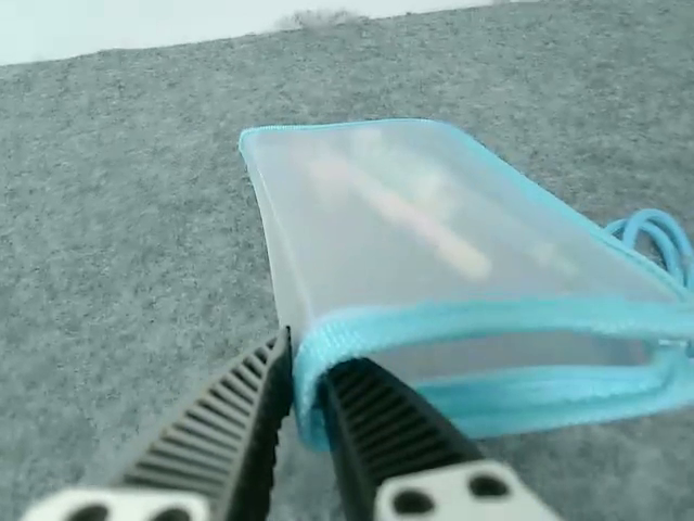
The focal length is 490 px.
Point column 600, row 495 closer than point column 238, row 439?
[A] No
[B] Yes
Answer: A
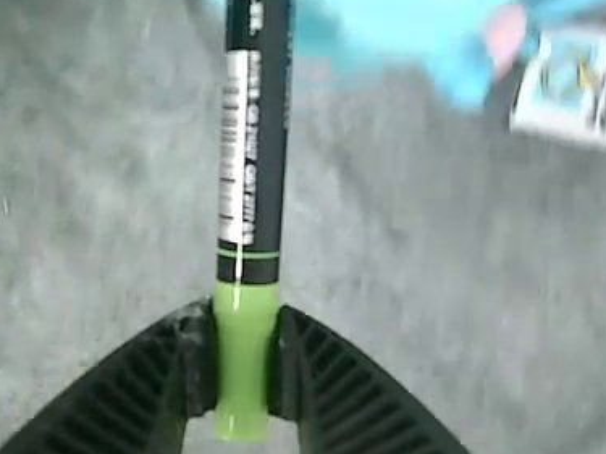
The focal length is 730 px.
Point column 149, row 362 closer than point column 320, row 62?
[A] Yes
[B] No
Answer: A
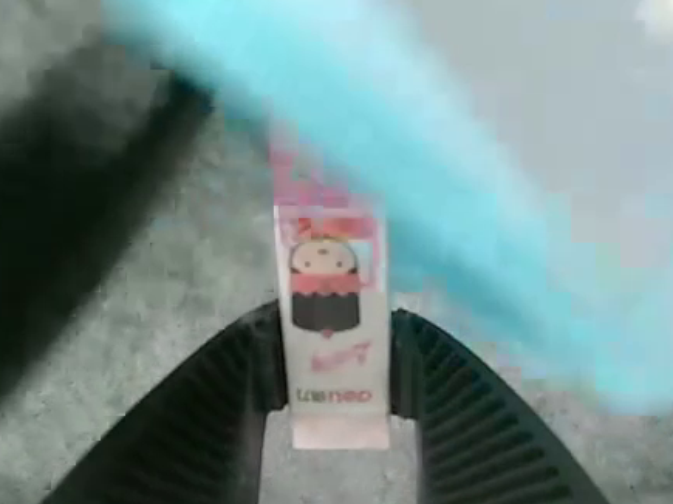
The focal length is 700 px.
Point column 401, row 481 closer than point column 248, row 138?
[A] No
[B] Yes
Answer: A
